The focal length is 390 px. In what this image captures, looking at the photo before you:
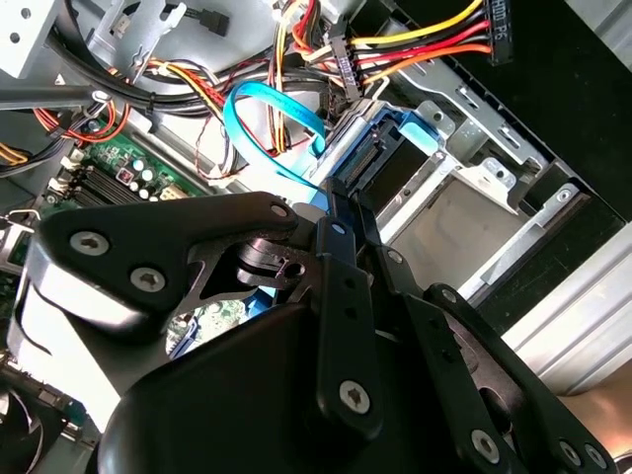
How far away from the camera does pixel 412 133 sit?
0.497 ft

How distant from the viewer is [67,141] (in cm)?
29.4

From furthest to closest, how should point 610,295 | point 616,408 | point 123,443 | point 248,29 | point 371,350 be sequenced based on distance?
point 616,408, point 610,295, point 248,29, point 371,350, point 123,443

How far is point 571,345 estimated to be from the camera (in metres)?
0.378

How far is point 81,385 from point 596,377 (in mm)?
473

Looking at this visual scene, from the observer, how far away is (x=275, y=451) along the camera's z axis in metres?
0.059

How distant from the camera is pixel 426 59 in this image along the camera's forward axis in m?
0.129

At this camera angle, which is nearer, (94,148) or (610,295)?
(94,148)

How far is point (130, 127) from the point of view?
0.307 m

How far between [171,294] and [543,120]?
13.7 centimetres

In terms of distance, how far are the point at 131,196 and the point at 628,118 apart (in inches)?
12.15

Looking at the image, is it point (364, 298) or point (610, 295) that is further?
point (610, 295)

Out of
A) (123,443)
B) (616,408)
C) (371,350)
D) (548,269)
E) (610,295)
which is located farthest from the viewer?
(616,408)

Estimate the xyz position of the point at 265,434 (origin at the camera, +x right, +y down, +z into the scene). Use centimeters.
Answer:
(-0.8, 3.1, 6.1)

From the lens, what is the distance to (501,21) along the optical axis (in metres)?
0.113

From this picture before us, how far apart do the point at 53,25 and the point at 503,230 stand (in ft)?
0.764

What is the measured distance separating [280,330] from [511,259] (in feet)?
0.393

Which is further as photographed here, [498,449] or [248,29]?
[248,29]

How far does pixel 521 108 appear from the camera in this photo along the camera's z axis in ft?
0.449

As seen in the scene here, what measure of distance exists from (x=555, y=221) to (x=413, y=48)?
3.54 inches

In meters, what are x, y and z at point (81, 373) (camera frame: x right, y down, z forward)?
(-0.041, 0.025, 0.069)

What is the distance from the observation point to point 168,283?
7.2 cm

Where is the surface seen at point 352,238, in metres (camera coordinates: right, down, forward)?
(0.011, 0.001, 0.120)
